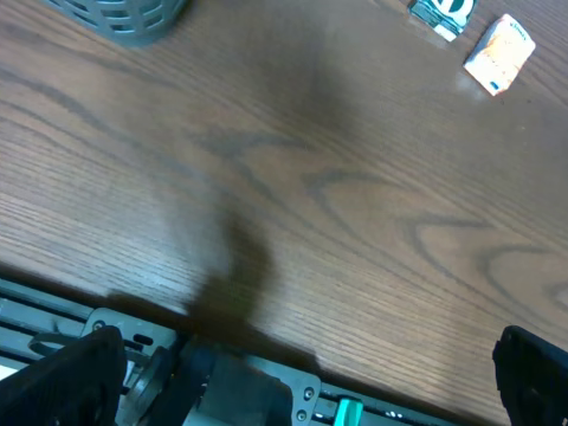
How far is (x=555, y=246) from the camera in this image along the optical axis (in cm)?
42.3

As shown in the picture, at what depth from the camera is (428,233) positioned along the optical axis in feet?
1.30

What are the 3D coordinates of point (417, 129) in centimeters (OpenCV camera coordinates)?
(14.3, -9.0, 40.5)

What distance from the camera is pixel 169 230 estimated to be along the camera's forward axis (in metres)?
0.35

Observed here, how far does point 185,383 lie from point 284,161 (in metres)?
0.22

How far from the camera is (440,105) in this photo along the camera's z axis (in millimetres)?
414

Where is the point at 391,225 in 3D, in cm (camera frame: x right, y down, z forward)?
(11.0, 1.3, 38.9)

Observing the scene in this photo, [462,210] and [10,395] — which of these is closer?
[10,395]

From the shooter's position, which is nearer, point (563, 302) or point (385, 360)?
point (385, 360)

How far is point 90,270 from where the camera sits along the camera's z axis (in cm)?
33.5

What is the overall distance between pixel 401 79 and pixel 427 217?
0.495 feet

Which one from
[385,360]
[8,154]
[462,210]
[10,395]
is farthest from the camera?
[462,210]

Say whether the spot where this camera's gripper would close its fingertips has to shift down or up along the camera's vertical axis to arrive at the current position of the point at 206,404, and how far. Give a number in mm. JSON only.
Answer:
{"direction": "down", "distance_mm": 75}

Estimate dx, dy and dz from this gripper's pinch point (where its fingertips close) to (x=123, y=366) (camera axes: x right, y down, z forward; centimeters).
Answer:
(-4.6, 0.5, 0.5)

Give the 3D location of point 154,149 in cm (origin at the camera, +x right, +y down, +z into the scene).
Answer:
(-11.6, -5.7, 35.4)

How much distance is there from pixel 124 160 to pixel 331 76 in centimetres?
21.7

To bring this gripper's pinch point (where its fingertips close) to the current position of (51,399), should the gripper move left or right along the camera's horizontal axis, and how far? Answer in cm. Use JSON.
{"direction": "left", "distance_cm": 4.7}

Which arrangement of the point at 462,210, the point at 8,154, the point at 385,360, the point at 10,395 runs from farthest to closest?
the point at 462,210
the point at 385,360
the point at 8,154
the point at 10,395

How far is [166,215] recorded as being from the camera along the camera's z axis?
350 mm

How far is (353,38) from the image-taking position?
40.2cm

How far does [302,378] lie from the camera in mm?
329

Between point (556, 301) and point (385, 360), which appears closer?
point (385, 360)

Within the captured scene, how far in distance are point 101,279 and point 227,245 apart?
0.361 feet

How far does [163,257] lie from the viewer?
13.65 inches

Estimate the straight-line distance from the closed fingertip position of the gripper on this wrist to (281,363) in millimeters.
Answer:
282

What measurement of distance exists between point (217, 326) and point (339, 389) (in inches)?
4.91

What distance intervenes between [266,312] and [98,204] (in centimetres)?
17.7
